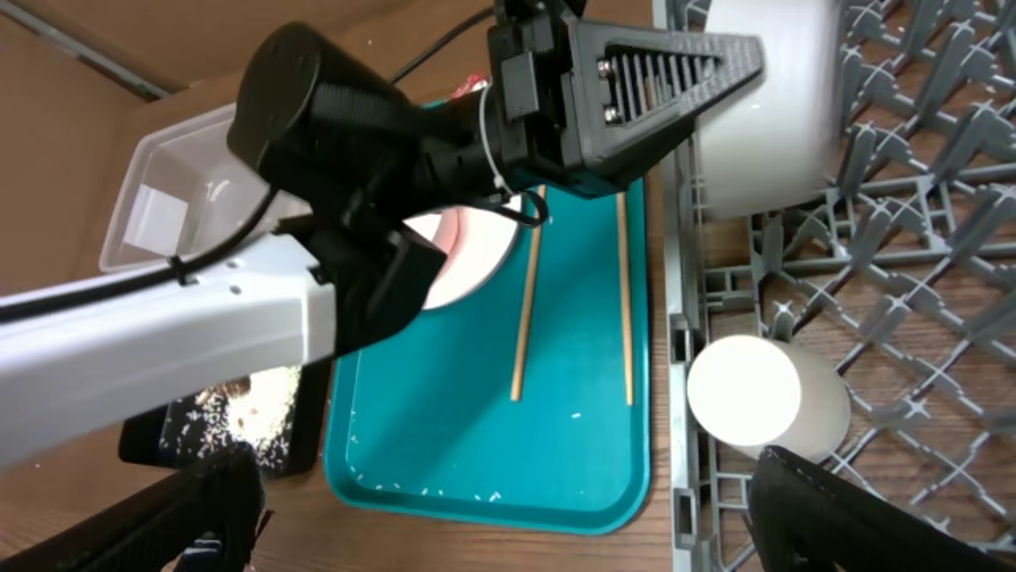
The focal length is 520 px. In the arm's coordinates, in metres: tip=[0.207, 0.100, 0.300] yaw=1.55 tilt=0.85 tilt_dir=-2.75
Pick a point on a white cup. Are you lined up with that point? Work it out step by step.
White cup: pixel (767, 391)
Spot straight below the gripper: (666, 465)
Error right in the image ~ 0.053 m
Error up in the image ~ 0.035 m
Image right, in the arm's axes = (cos(yaw), sin(yaw)) = (cos(1.55), sin(1.55)) = (0.021, 1.000)
Image up, in the arm's axes = (-sin(yaw), cos(yaw)) = (-1.000, 0.021)
Move = error right * image right + error up * image up = 0.053 * (0.021, 1.000) + 0.035 * (-1.000, 0.021) = (-0.034, 0.054) m
Target = tip + move = (0.207, 0.100) + (-0.034, 0.054) = (0.173, 0.154) m
Length of the move = sqrt((-0.034)**2 + 0.054**2) = 0.064 m
Lined up (within 0.02 m)? 0.064 >= 0.02, so no
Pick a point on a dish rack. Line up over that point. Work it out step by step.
Dish rack: pixel (873, 270)
Spot straight below the gripper: (666, 465)
Error right in the image ~ 0.131 m
Error up in the image ~ 0.119 m
Image right, in the arm's axes = (cos(yaw), sin(yaw)) = (cos(1.55), sin(1.55)) = (0.021, 1.000)
Image up, in the arm's axes = (-sin(yaw), cos(yaw)) = (-1.000, 0.021)
Move = error right * image right + error up * image up = 0.131 * (0.021, 1.000) + 0.119 * (-1.000, 0.021) = (-0.116, 0.133) m
Target = tip + move = (0.207, 0.100) + (-0.116, 0.133) = (0.091, 0.233) m
Length of the move = sqrt((-0.116)**2 + 0.133**2) = 0.176 m
Lined up before moving (within 0.02 m)? 0.176 >= 0.02, so no
